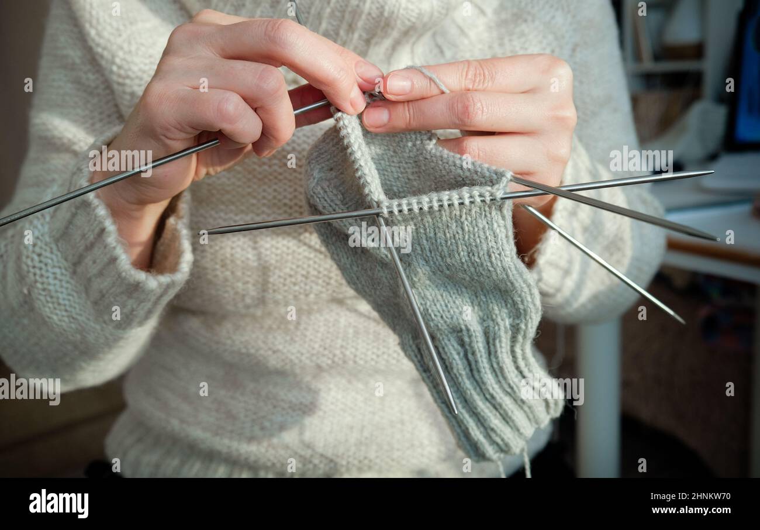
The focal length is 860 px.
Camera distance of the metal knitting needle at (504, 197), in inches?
About 13.9 inches from the camera.
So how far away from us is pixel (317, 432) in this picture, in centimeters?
Roughly 46.4 centimeters.
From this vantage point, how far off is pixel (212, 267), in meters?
Looks like 0.457 meters.
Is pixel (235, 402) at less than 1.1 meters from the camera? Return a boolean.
True
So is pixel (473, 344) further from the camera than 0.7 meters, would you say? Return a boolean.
False
